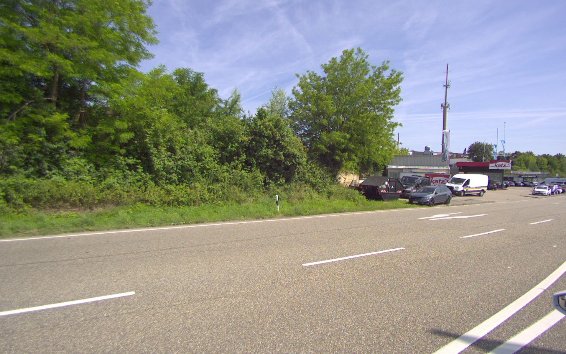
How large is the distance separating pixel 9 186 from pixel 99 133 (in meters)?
4.31

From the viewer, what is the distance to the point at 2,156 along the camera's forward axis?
436 inches

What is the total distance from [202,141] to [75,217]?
7695 mm

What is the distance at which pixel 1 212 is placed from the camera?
1025cm

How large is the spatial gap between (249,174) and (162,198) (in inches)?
211

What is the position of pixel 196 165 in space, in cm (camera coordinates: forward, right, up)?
(1521, -466, 72)

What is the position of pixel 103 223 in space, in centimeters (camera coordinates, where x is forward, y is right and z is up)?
(1011, -633, -147)

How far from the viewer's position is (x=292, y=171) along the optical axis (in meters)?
20.5

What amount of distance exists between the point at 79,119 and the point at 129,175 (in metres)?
3.93

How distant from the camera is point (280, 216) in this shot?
44.4 ft

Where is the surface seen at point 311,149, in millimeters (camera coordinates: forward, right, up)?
(23290, 2112, 2273)

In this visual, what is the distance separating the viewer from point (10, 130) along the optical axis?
36.5ft

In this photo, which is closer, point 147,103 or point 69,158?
point 69,158

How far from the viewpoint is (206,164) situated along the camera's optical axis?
49.7 ft

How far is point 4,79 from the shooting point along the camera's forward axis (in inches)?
455

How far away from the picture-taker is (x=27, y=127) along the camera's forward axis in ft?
38.5

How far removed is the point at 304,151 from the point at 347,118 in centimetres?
516

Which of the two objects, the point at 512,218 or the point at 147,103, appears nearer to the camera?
the point at 512,218

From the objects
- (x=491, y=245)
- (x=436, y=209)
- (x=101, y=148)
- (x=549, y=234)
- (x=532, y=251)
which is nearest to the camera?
(x=532, y=251)

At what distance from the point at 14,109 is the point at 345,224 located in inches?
544

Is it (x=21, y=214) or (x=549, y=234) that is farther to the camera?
(x=21, y=214)

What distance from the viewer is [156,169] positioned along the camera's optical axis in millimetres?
14614

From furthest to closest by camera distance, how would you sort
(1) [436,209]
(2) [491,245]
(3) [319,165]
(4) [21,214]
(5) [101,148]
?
(3) [319,165] → (1) [436,209] → (5) [101,148] → (4) [21,214] → (2) [491,245]
